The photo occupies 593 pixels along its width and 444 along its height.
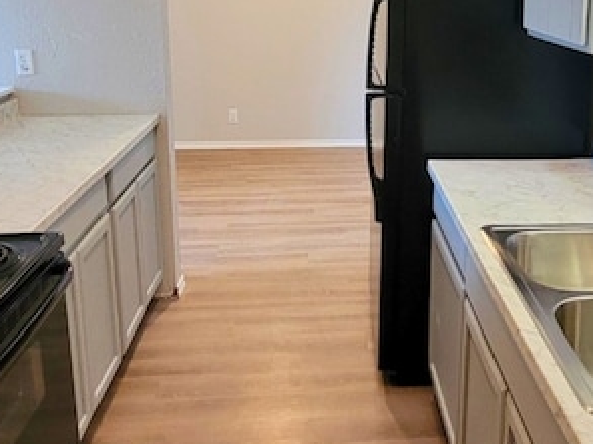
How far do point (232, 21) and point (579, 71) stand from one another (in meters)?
4.95

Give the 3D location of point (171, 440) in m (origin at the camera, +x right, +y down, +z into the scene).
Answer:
(-0.41, 0.74, 3.00)

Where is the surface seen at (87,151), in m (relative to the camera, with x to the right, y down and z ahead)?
(-0.75, -0.26, 3.27)

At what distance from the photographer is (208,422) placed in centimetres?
311

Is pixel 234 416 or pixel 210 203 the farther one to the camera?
pixel 210 203

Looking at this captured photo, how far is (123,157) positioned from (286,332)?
1.05 metres

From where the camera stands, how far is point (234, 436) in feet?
9.86

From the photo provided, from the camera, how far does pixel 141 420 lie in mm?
3135

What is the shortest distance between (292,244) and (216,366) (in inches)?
65.3

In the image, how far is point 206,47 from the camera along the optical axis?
7598 mm

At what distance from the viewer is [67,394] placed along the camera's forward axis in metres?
2.27

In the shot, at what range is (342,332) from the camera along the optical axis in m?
3.84

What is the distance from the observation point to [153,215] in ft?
13.2

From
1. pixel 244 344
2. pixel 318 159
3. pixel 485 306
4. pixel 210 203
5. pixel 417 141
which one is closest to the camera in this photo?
pixel 485 306

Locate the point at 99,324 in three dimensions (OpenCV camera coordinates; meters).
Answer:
(-0.67, 0.35, 3.06)

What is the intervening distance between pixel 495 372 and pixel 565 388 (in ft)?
1.77

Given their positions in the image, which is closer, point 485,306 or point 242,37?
point 485,306

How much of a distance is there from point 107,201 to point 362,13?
4.77m

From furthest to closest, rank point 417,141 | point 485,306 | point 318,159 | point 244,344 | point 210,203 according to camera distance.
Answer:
1. point 318,159
2. point 210,203
3. point 244,344
4. point 417,141
5. point 485,306

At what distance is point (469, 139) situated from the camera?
3.03 metres

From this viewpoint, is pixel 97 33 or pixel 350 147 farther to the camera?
pixel 350 147

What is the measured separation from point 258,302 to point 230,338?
45 cm

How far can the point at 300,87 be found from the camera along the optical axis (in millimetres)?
7670
